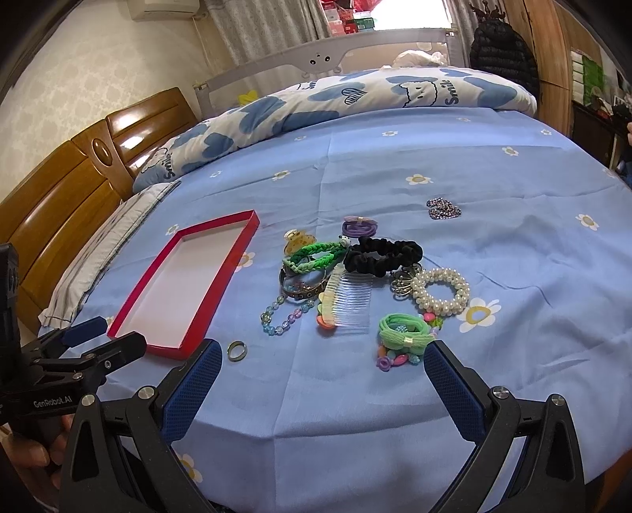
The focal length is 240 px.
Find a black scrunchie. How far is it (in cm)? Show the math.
Pixel: (402, 253)
Opposite edges: (346, 254), (418, 261)
Apparent span = √((418 − 346)² + (261 − 254)²) = 72 px
Real span ≈ 8.1 cm
Distance from the camera = focal length × real span ÷ apparent span = 240 × 8.1 ÷ 72 = 27.0 cm
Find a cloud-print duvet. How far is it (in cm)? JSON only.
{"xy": [308, 104], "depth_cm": 78.7}
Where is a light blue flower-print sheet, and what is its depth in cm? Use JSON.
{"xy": [301, 426], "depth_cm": 16.6}
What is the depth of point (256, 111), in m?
0.84
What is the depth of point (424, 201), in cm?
35.2
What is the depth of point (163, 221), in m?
0.62
